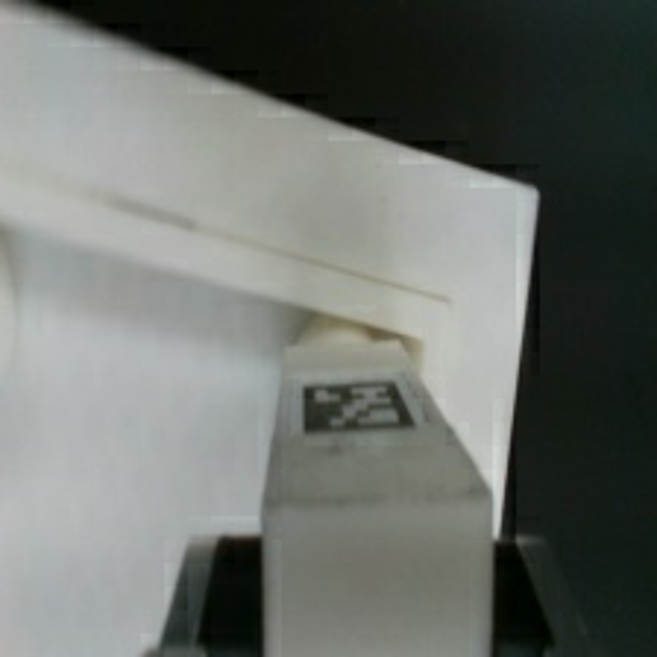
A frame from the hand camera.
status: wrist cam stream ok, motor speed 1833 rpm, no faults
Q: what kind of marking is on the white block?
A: It has a black and white square-patterned fiducial tag.
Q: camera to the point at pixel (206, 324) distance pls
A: 148 mm
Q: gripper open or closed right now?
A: It's closed around the white block.
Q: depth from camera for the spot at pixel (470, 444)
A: 130 mm
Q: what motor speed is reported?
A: 1833 rpm
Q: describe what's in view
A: A white block with a tag sits between dark gripper pads, its far end at the corner of a white panel with a raised edge, against a dark background.
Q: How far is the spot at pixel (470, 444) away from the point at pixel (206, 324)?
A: 83 mm
